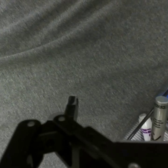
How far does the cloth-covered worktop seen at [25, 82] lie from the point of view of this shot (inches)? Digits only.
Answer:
11.3
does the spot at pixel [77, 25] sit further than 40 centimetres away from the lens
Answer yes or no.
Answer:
no
